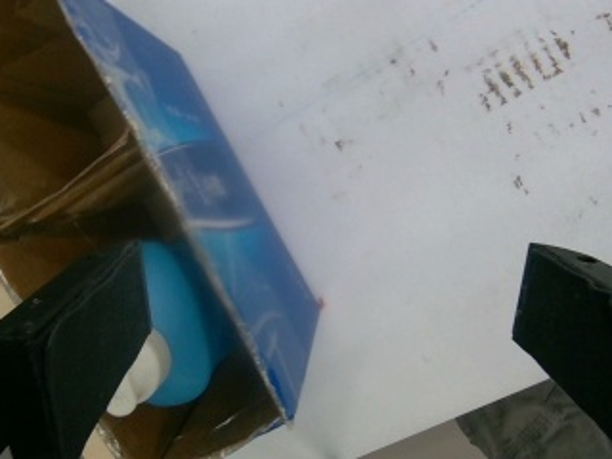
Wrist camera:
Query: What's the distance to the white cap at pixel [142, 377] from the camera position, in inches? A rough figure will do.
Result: 7 in.
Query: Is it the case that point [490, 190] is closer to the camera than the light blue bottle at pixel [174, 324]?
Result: No.
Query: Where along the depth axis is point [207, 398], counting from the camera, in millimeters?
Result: 286 mm.
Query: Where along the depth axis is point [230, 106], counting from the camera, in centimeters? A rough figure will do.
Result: 34 cm.
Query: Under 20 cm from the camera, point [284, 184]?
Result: No.
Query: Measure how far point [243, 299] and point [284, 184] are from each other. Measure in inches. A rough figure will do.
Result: 6 in.
